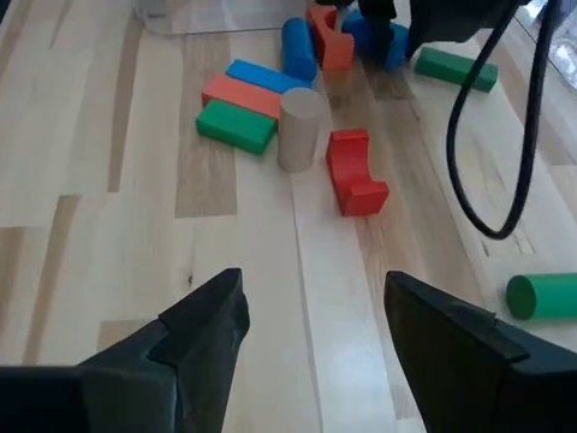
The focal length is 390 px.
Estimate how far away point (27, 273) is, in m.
0.26
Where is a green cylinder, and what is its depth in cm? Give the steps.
Pixel: (569, 295)
Edge pixels: (565, 273), (567, 319)
Apparent span = √((567 − 565)² + (319 − 273)²) = 46 px
True span ≈ 2.9 cm
Depth = focal length × true span ÷ apparent span = 390 × 2.9 ÷ 46 = 24.6 cm
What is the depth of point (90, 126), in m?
0.33
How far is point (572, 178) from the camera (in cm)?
32.5
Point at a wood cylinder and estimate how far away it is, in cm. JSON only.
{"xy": [298, 126], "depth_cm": 27.1}
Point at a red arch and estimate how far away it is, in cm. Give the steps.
Pixel: (356, 175)
Edge pixels: (344, 130), (368, 215)
Apparent span = √((368 − 344)² + (215 − 130)²) = 88 px
True span ≈ 6.7 cm
Depth = focal length × true span ÷ apparent span = 390 × 6.7 ÷ 88 = 29.7 cm
